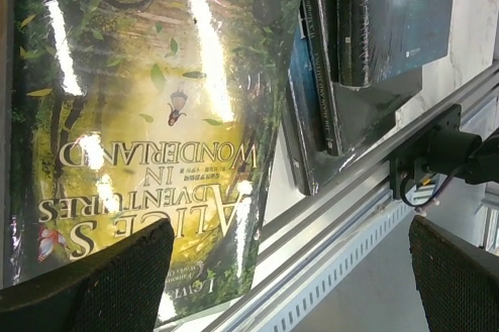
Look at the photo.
The TCP must translate sideways to align with the book @ (141,96), by 2.7 inches left.
The forward distance from the fingertips along the approach axis to the book @ (141,96) is 2.5 inches.
